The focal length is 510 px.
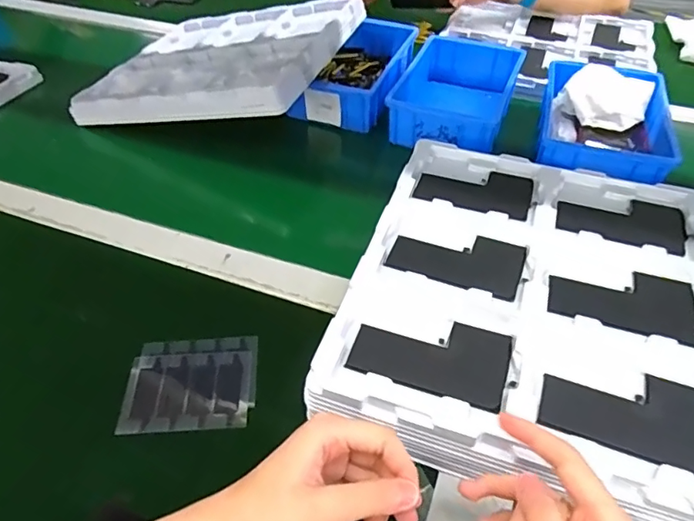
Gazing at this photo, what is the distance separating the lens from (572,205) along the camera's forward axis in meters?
0.481

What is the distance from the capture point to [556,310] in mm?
389

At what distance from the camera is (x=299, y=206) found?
68.8cm

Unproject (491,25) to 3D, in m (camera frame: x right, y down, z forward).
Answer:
(0.240, -0.387, 0.839)

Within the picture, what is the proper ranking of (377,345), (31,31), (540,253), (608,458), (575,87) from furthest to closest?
(31,31), (575,87), (540,253), (377,345), (608,458)

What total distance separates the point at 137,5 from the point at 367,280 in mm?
854

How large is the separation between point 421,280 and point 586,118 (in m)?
0.337

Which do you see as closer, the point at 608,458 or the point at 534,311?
the point at 608,458

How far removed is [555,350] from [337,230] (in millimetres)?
388

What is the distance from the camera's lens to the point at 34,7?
1.030 meters

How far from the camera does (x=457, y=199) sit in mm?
482

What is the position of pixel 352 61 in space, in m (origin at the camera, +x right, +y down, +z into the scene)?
(0.009, -0.296, 0.755)

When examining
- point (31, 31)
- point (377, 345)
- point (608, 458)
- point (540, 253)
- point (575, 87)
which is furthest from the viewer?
point (31, 31)

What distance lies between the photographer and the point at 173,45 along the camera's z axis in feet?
2.622

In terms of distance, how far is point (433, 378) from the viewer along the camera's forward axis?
35.3 cm

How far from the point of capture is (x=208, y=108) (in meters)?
0.554

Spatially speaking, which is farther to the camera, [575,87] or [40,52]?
[40,52]

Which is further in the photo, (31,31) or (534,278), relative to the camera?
(31,31)

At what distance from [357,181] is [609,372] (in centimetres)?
41.4

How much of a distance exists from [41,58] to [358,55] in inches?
31.55

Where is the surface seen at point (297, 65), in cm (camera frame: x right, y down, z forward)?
(-5.4, -21.6, 56.4)

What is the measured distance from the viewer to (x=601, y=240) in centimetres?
44.4

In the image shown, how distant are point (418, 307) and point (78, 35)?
1.119 meters
